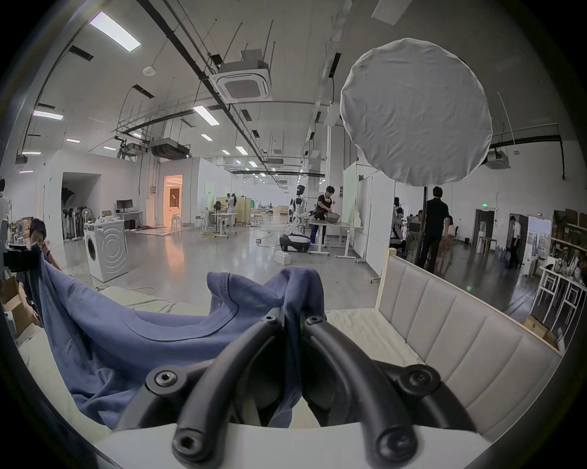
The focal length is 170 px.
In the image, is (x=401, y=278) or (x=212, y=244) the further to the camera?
(x=212, y=244)

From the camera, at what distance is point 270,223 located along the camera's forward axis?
686.5 centimetres

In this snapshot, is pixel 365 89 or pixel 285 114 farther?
pixel 285 114

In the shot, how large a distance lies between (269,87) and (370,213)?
3089 mm

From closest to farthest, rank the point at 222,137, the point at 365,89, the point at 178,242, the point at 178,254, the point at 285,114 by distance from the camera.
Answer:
the point at 365,89 → the point at 178,254 → the point at 178,242 → the point at 285,114 → the point at 222,137

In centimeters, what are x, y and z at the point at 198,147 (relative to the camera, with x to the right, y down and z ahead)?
(-414.4, -383.0, 624.7)

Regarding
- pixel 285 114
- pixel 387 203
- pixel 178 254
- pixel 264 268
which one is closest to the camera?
pixel 387 203

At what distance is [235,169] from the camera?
6.937 metres

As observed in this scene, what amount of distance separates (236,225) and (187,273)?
14.831 ft

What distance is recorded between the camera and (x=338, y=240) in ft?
16.915

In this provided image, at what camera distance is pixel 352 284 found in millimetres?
2423

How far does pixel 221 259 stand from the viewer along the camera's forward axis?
3325mm

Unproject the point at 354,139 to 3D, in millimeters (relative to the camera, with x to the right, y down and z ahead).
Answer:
(358, -564, 884)

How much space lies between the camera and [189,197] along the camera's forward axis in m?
6.201

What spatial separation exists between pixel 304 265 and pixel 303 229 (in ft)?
4.218

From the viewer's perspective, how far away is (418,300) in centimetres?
59.7

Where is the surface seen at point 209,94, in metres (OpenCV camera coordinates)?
(-2.311, -3.855, 3.345)

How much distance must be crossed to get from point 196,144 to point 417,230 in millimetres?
8559

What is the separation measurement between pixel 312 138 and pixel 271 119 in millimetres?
1897

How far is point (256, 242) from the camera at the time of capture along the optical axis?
15.666 feet

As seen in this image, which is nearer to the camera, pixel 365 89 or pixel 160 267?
pixel 365 89

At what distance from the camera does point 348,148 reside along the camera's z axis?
5.472m

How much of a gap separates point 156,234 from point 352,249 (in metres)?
6.374
